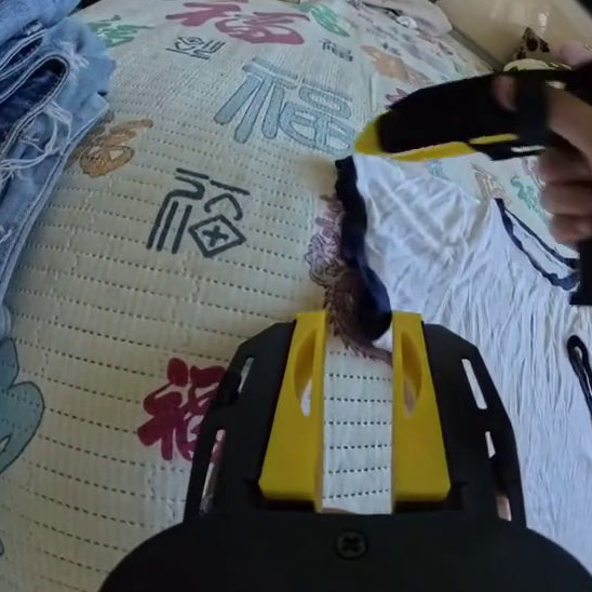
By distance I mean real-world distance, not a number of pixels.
How long would a straight line from point column 344, row 489 to point column 272, row 471 be?
Answer:
8.9 cm.
How far into the scene is point column 451, row 319, counting from the camera?
Answer:
19.6 cm.
Point column 243, row 467 is how far from the camera?
Answer:
6.6 cm.
Of point column 332, row 169 and point column 272, row 471, which has the smaller depth?
Answer:
Point column 272, row 471.
Tell which is farther away: point column 134, row 152 or point column 344, row 489.
Answer:
Point column 134, row 152.
Does point column 207, row 265 lie beyond 9 cm of the camera? Yes or no?
Answer:
Yes.
